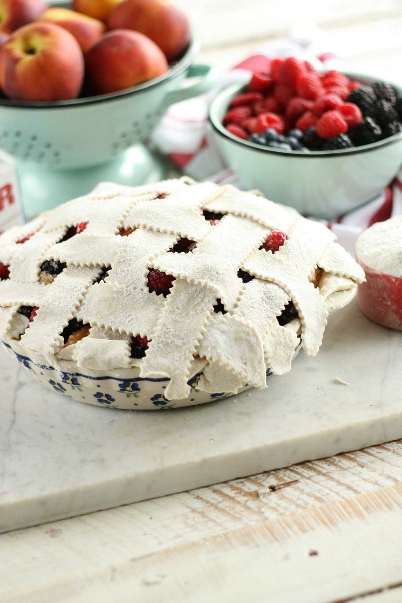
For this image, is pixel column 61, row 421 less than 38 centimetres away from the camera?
nope
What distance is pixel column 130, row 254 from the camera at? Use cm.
roughly 64 centimetres
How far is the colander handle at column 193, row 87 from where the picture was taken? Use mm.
roughly 843 millimetres
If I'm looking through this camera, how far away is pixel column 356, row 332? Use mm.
roughly 709 millimetres
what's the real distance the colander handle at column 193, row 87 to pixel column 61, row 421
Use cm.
roughly 35 centimetres
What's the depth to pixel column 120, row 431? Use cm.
roughly 64 centimetres
